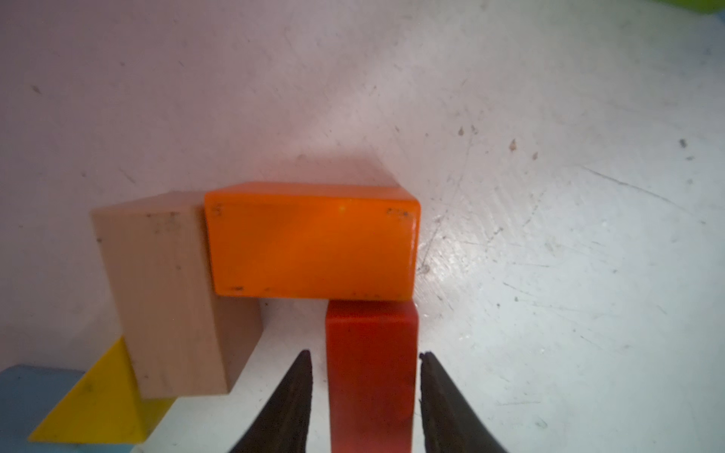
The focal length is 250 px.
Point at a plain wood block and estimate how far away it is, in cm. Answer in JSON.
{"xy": [164, 282], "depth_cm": 7.5}
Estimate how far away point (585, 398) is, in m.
0.124
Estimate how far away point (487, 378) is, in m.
0.120
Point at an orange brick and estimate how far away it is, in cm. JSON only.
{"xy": [312, 242], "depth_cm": 7.2}
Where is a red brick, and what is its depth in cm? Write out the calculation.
Pixel: (370, 376)
Edges: (327, 376), (415, 376)
Span in the image = 415 - 327 = 88 px
Actual span: about 2.7 cm
Depth = focal length * actual span / span in the image = 250 * 2.7 / 88 = 7.7 cm
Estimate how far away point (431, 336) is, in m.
0.114
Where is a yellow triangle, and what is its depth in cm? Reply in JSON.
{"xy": [101, 399], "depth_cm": 8.4}
